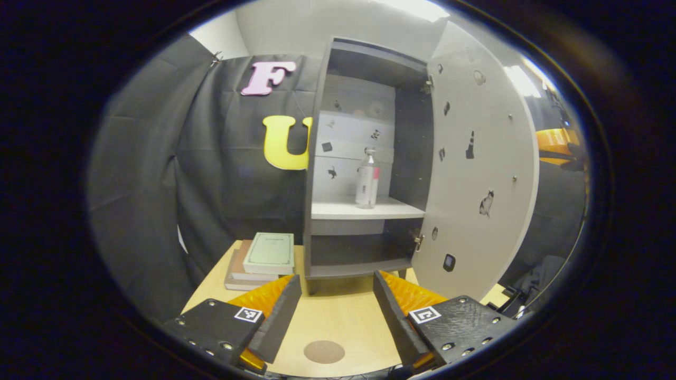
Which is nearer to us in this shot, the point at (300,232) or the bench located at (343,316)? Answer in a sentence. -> Between the point at (300,232) and the bench located at (343,316), the lens is nearest to the bench located at (343,316).
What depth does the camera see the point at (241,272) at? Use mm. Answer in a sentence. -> Relative to the camera, the point at (241,272) sits at a depth of 466 mm.
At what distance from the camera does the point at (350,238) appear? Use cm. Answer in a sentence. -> The camera sees the point at (350,238) at a depth of 72.5 cm.
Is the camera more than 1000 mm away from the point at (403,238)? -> No
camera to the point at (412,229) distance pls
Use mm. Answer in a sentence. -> The point at (412,229) lies at roughly 564 mm from the camera.
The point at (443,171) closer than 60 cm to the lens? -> Yes
